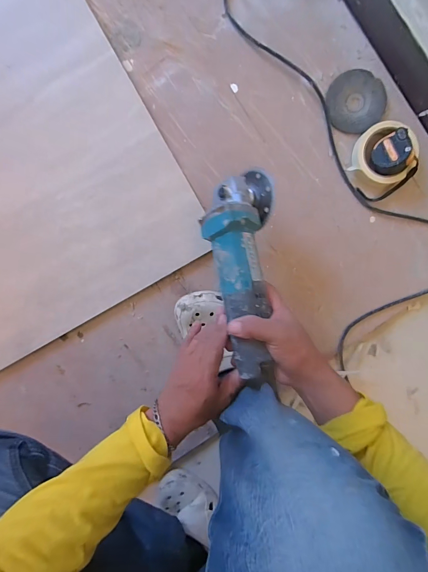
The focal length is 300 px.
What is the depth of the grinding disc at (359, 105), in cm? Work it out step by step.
Endpoints: (357, 68), (357, 135)
True span ~ 11.3 cm
Apparent span = 135 - 68 = 67 px
Distance = focal length * true span / apparent span = 300 * 11.3 / 67 = 50.6 cm
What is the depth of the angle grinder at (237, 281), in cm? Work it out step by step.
Endpoints: (247, 171), (251, 386)
True span ~ 28.0 cm
Apparent span = sqrt((251 - 247)**2 + (386 - 171)**2) = 215 px
Distance = focal length * true span / apparent span = 300 * 28.0 / 215 = 39.1 cm
